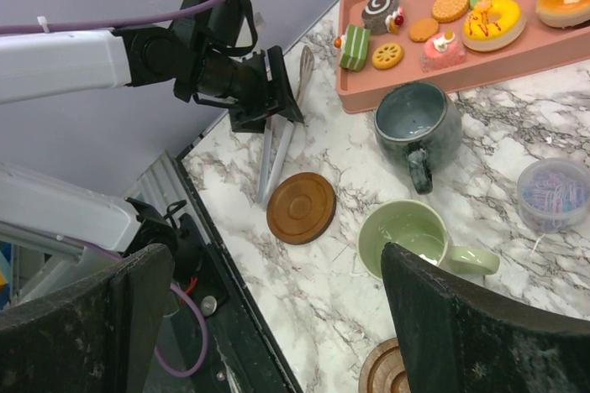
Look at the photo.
[request] After a horizontal flip (left swapped with right), which half of the image would the grey-blue mug be in, left or right? Answer in JSON.
[reply] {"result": "left"}
[request] Quick one, camera's view: which side of the grey-blue mug is farther from the gripper, left or right? Answer in JSON.
[reply] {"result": "right"}
